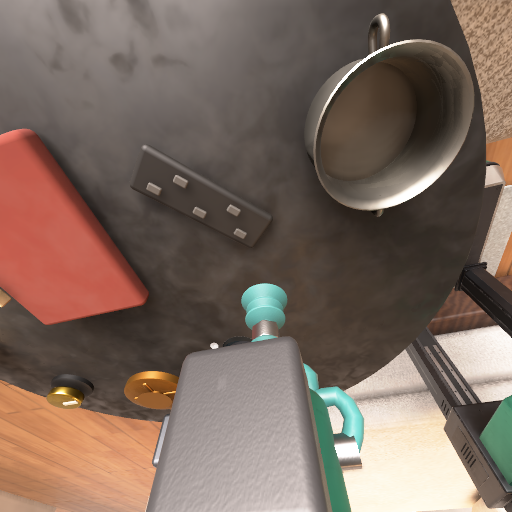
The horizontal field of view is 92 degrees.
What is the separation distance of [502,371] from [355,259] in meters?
1.368

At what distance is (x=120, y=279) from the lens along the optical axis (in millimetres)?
300

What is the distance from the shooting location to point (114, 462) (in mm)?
3063

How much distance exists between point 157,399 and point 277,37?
433 millimetres

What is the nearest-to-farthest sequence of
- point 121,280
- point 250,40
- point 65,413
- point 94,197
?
point 250,40 → point 94,197 → point 121,280 → point 65,413

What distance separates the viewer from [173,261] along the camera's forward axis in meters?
0.317

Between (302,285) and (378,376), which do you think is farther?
(378,376)

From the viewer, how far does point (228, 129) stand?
9.08 inches

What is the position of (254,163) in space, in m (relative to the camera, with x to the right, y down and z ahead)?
(-0.002, -0.094, 0.249)

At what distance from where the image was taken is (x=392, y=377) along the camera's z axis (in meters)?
1.193

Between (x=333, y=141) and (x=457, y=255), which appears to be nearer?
(x=333, y=141)

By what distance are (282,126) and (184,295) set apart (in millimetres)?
251

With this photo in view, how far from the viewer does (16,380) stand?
474mm

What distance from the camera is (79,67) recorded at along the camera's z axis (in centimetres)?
20.3

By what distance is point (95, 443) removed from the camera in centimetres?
270.8

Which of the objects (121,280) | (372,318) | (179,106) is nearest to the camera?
(179,106)

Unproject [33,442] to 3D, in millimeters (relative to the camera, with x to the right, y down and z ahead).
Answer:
(-2422, 2030, 2668)

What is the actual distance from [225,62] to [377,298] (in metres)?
0.341

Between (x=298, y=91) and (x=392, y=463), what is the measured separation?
1.897 meters

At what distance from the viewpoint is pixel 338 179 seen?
255 millimetres

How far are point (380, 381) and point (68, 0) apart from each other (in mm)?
1491

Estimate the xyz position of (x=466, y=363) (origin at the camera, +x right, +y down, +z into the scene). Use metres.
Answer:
(0.992, 0.507, 1.156)
